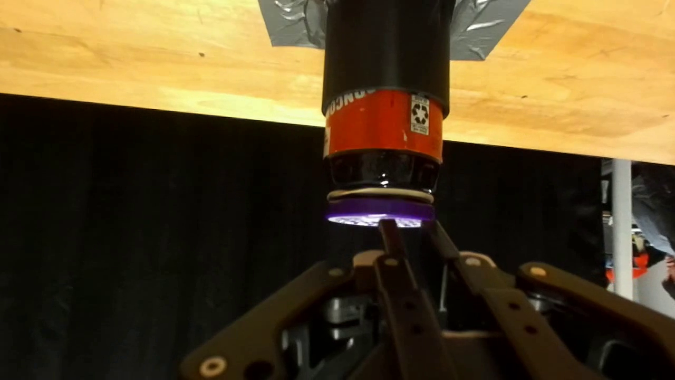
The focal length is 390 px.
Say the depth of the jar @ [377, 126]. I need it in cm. Approx. 20.5 cm.
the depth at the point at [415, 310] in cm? Approx. 9.5 cm.
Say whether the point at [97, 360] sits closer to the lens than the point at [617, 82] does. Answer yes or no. No.
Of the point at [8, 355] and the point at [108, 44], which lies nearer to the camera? The point at [108, 44].
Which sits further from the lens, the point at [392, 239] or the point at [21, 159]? The point at [21, 159].
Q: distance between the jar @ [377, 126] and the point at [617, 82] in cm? Approx. 26.6 cm.
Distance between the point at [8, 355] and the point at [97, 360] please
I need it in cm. Approx. 11.9 cm.
